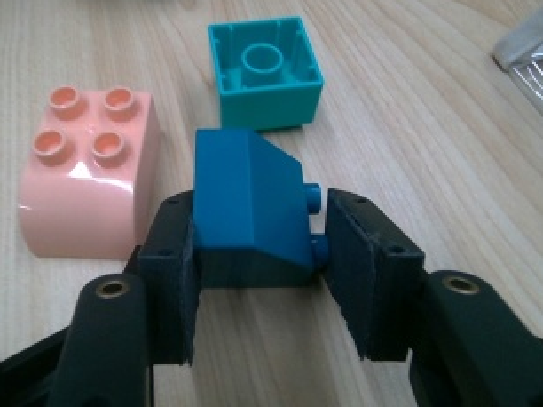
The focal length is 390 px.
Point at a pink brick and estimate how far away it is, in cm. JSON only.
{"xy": [93, 169], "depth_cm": 10.3}
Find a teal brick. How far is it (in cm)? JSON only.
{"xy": [265, 71], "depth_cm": 11.8}
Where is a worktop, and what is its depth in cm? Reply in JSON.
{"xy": [409, 114], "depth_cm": 13.8}
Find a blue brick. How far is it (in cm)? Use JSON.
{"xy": [247, 205], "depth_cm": 8.0}
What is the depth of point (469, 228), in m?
0.12
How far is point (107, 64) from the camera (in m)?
0.15
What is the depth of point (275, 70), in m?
0.12
